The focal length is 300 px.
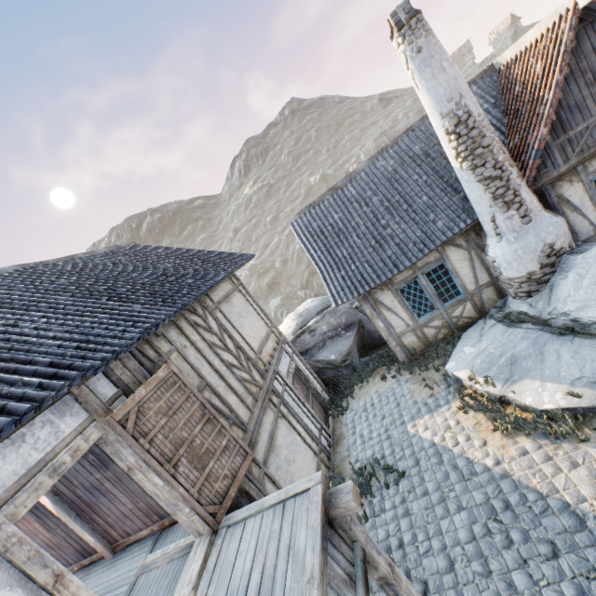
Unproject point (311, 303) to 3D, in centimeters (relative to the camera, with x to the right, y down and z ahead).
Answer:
(61, 23, 1353)

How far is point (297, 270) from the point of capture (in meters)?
43.5

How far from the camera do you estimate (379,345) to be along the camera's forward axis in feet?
38.2

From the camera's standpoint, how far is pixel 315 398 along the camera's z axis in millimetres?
10039

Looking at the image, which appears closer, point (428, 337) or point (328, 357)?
point (428, 337)

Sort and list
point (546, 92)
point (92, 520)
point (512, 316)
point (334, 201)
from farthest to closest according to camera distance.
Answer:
point (334, 201) > point (512, 316) > point (546, 92) > point (92, 520)

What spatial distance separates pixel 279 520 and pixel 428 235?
7.64 meters

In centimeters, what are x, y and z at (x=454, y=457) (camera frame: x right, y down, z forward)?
(329, 335, 624)

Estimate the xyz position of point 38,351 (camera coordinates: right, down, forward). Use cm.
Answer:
(-318, 66, 365)

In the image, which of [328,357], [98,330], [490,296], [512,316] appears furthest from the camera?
[328,357]

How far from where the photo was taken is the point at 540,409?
18.9 ft

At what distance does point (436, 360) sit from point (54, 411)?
9.08m

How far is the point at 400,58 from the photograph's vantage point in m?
6.77

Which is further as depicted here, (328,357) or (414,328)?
(328,357)

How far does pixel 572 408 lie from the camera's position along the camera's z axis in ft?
17.7

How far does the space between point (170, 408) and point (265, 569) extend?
2364 millimetres

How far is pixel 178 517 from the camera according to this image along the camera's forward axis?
4.18 meters

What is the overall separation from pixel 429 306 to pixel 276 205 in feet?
218

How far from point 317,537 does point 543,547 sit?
3716 millimetres

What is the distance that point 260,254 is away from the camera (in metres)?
56.5

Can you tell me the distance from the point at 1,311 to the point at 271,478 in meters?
5.41

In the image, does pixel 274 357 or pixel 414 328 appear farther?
pixel 414 328

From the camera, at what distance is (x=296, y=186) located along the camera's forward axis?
2852 inches
